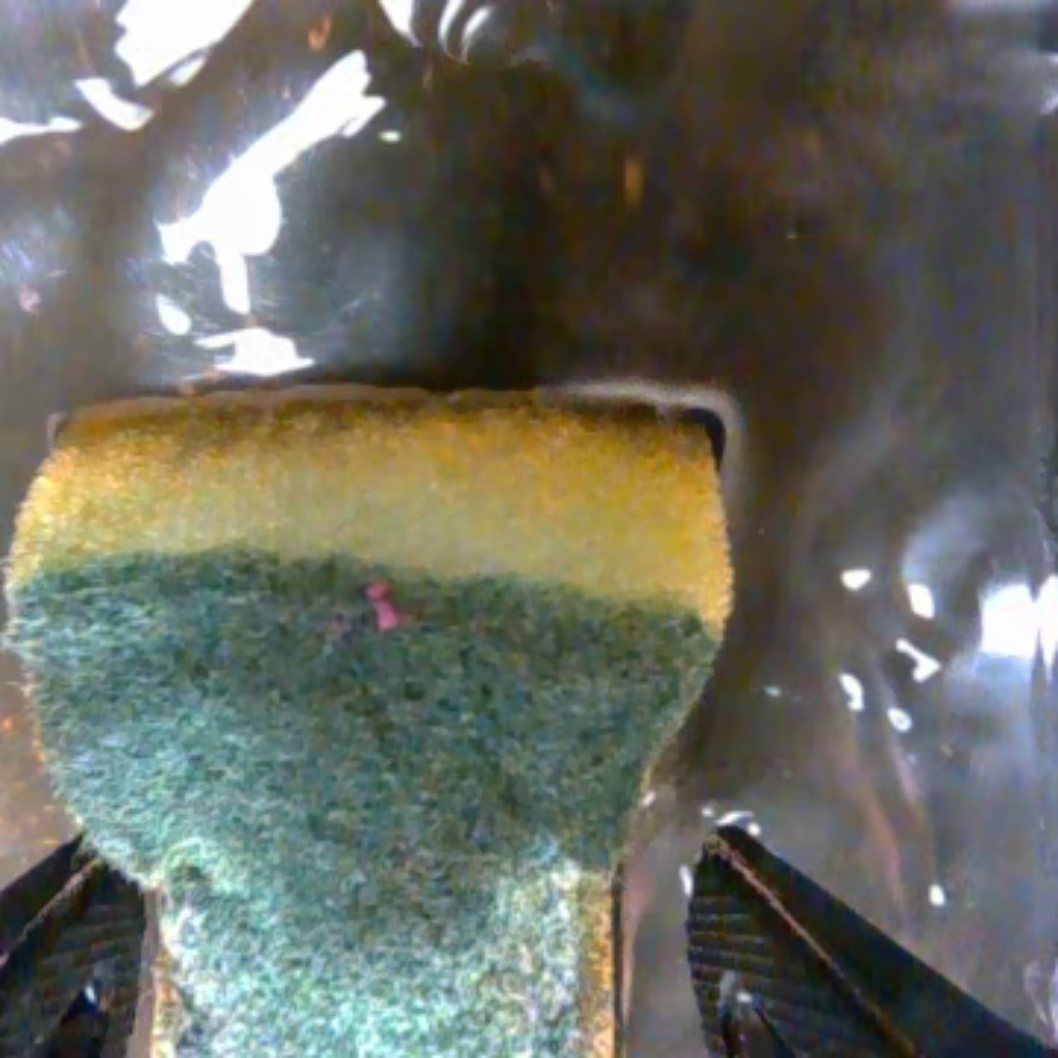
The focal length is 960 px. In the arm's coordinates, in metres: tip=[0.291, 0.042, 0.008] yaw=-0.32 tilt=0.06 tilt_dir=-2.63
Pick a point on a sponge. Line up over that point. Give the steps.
Sponge: at (371, 598)
Going straight down, the gripper lands at: (409, 875)
Gap right in the picture ~ -0.002 m
Gap up in the picture ~ 0.040 m
Picture right, in the arm's axes = (cos(yaw), sin(yaw)) = (cos(-0.32), sin(-0.32)) = (0.949, -0.315)
Picture up, in the arm's axes = (-sin(yaw), cos(yaw)) = (0.315, 0.949)
Move = gap right * picture right + gap up * picture up = -0.002 * (0.949, -0.315) + 0.040 * (0.315, 0.949) = (0.011, 0.039) m
Target = tip + move = (0.291, 0.042) + (0.011, 0.039) = (0.302, 0.081) m
Distance to move = sqrt(0.011**2 + 0.039**2) = 0.041 m
Already lined up (within 0.02 m)? 0.041 >= 0.02, so no
